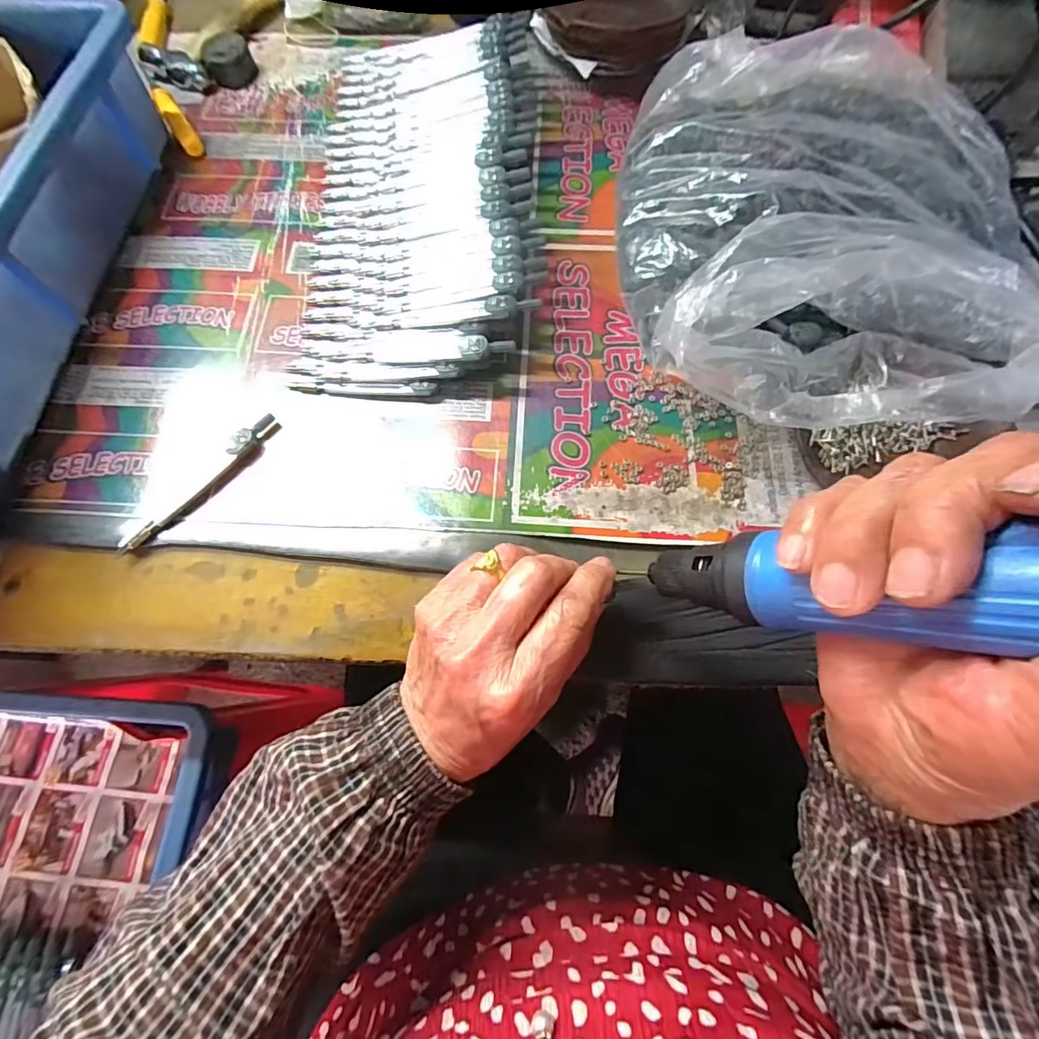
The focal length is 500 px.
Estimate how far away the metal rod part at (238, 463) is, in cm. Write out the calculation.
Edge pixels: (127, 553), (276, 418)
Physical span: about 11.8 cm
Apparent span = sqrt((276 - 127)^2 + (553 - 418)^2) = 201 px
Depth = focal length * physical span / apparent span = 500 * 11.8 / 201 = 29.4 cm
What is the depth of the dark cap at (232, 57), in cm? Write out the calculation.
Edge pixels: (216, 34), (239, 89)
Physical span: about 5.0 cm
Apparent span = sqrt((239 - 216)^2 + (89 - 34)^2) = 60 px
Depth = focal length * physical span / apparent span = 500 * 5.0 / 60 = 41.7 cm
